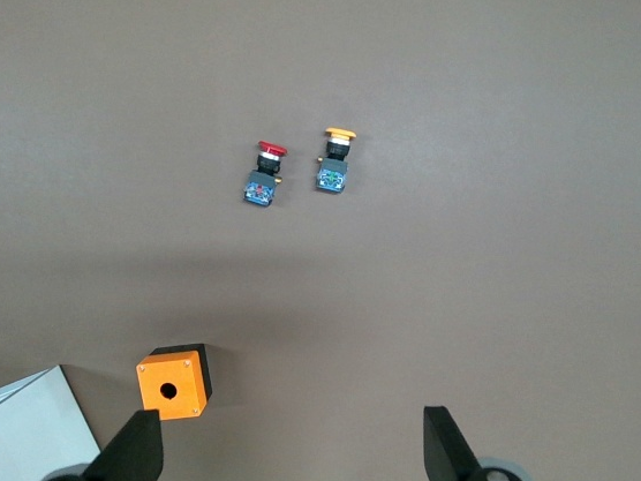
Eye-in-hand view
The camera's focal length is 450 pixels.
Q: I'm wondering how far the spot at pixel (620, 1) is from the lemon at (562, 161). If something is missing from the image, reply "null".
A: null
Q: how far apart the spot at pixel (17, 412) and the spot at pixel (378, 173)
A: approximately 20.8 inches
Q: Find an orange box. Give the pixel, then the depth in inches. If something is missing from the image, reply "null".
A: (175, 381), 22.2 inches
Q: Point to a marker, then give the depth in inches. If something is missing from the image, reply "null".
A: null
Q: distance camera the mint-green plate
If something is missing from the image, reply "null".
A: null
